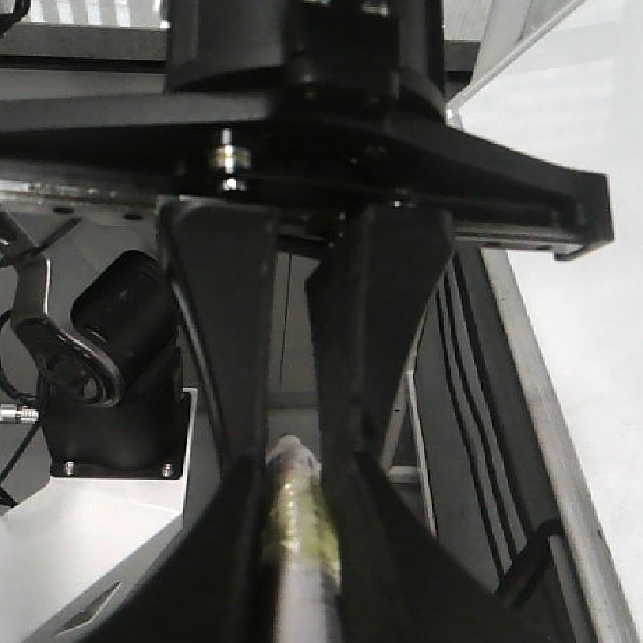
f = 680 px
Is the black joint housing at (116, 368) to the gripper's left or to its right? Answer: left
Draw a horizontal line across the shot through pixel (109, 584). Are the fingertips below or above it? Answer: above
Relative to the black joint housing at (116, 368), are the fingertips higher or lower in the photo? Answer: lower
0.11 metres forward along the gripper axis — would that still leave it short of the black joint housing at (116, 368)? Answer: yes
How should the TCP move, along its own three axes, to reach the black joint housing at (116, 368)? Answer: 0.109 metres to the left; 0.094 metres down; 0.263 metres forward
